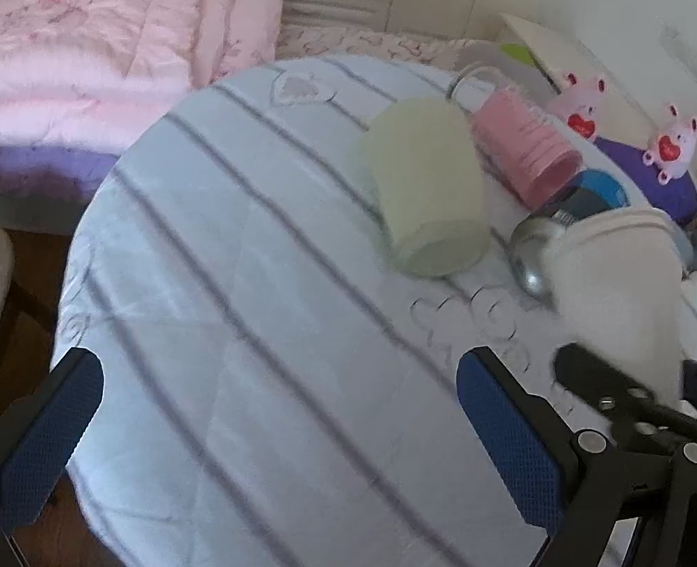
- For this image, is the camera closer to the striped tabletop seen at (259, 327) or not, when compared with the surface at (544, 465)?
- No
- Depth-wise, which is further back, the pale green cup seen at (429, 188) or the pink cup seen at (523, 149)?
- The pink cup
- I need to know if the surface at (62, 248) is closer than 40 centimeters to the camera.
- No
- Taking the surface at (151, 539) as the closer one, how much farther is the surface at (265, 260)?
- 9.8 centimeters
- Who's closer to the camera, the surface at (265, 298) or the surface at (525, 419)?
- The surface at (525, 419)
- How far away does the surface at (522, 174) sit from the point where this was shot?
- 31.7 centimeters
